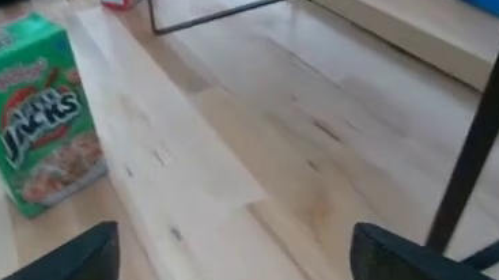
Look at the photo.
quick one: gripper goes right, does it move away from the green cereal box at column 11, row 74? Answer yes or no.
Yes.
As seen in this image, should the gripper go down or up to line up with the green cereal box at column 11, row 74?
up
